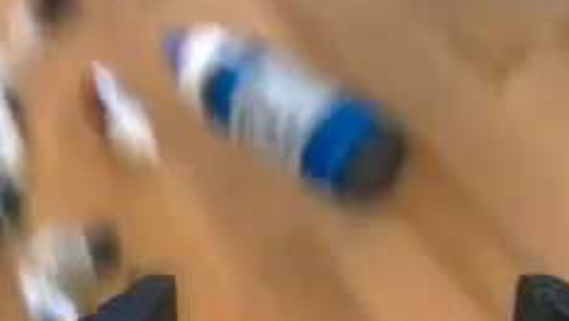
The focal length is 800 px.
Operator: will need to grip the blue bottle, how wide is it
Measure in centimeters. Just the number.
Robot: 3.5
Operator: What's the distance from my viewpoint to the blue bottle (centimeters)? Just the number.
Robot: 28.7
